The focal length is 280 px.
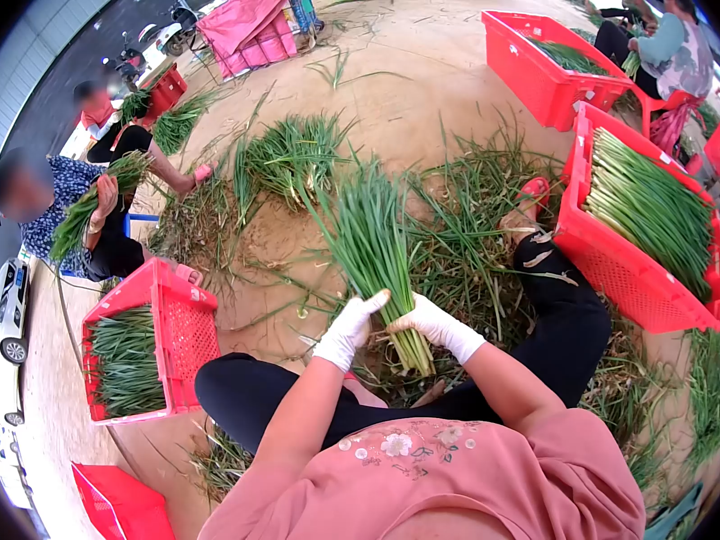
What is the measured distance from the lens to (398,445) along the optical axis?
25.4 cm

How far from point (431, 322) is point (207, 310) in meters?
0.74

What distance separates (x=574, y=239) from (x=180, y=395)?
38.94 inches

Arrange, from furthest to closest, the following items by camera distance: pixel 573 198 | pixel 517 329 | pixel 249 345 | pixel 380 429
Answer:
1. pixel 249 345
2. pixel 517 329
3. pixel 573 198
4. pixel 380 429

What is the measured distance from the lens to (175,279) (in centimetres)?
65.1

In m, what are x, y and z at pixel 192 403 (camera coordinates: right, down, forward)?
(-0.417, 0.332, 0.538)

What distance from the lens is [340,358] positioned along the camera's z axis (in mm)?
418

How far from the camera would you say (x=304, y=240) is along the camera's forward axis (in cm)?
86.8

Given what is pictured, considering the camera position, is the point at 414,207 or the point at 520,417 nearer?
the point at 520,417

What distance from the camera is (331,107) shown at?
1.05 m

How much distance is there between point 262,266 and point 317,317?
26.7cm

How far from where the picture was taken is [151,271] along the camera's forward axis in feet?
1.97

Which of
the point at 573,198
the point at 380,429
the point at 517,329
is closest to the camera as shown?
the point at 380,429

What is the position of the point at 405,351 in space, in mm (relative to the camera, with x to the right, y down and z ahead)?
(81, 145, 471)

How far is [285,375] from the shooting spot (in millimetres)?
500

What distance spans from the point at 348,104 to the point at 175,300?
39.62 inches

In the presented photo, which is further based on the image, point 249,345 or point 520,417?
point 249,345

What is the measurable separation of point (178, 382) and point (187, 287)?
11.93 inches

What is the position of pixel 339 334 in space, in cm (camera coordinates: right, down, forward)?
(-3.2, 10.3, 43.2)

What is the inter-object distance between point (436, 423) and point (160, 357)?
1.943 feet

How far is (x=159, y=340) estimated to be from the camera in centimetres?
50.8

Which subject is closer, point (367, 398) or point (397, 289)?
point (397, 289)

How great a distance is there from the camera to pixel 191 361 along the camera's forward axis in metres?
0.65
